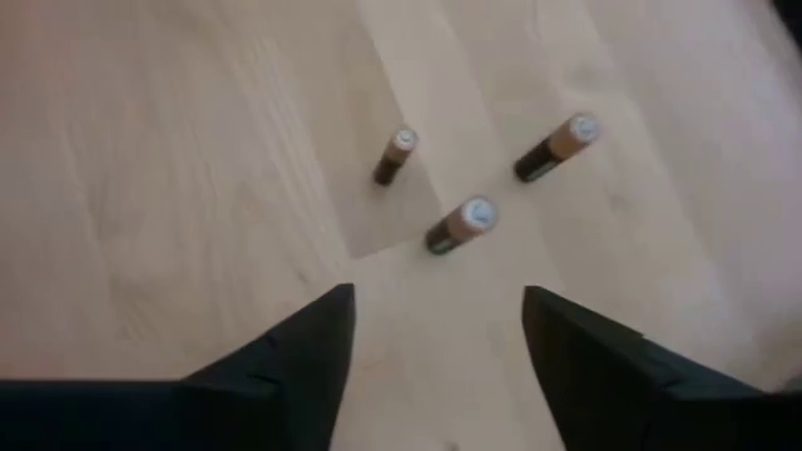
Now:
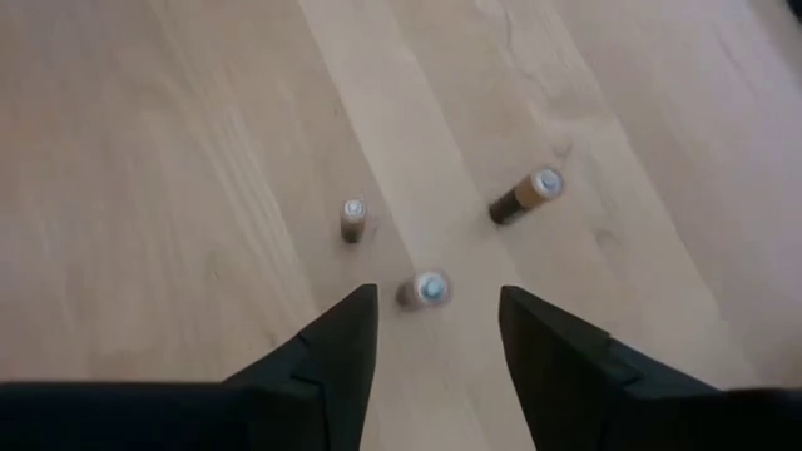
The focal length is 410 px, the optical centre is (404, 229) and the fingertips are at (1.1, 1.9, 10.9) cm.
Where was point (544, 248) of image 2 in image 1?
[564, 208]
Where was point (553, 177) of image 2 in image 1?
[590, 123]
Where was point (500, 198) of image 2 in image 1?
[528, 153]
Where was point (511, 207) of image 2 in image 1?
[540, 161]
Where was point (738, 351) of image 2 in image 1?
[740, 324]
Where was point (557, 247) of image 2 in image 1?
[576, 208]
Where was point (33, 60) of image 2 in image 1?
out of view
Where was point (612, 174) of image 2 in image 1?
[625, 146]
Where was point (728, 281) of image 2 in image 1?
[730, 257]
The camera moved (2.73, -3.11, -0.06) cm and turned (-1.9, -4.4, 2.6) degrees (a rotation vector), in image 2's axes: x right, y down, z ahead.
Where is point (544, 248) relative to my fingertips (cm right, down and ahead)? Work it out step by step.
Same point in image 1: (564, 208)
Lens distortion: small
Without the rotation = (564, 208) rotated by (1.9, 4.4, -2.6) degrees = (600, 185)
Disparity in y = 185 - 248 = -63 px
Pixels from centre = 185 - 229 = -44 px
Depth = (focal length * move down - pixels from centre * move ahead) / disparity = (410 * (-3.11) - (-44) * (-0.06)) / (-63) = (-1275.1 - 2.64) / (-63) = -1277.74 / (-63) = 20.3 cm
Right of the camera = (x - centre x) * depth / focal length = (544 - 404) * 20.3 / 410 = 6.9 cm
Down from the camera = (y - centre y) * depth / focal length = (248 - 229) * 20.3 / 410 = 0.9 cm
Offset = (right, down, depth) - fingertips = (6.9, 0.9, 20.3) - (1.1, 1.9, 10.9) = (5.8, -1.0, 9.4) cm
Is that point where the fingertips would close? no
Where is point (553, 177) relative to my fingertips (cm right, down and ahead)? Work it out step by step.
Same point in image 1: (590, 123)
Lens distortion: small
Without the rotation = (590, 123) rotated by (1.9, 4.4, -2.6) degrees = (626, 94)
Disparity in y = 94 - 177 = -83 px
Pixels from centre = 94 - 229 = -135 px
Depth = (focal length * move down - pixels from centre * move ahead) / disparity = (410 * (-3.11) - (-135) * (-0.06)) / (-83) = (-1275.1 - 8.1) / (-83) = -1283.2 / (-83) = 15.5 cm
Right of the camera = (x - centre x) * depth / focal length = (553 - 404) * 15.5 / 410 = 5.6 cm
Down from the camera = (y - centre y) * depth / focal length = (177 - 229) * 15.5 / 410 = -2.0 cm
Offset = (right, down, depth) - fingertips = (5.6, -2.0, 15.5) - (1.1, 1.9, 10.9) = (4.5, -3.9, 4.6) cm
Is that point where the fingertips would close? no
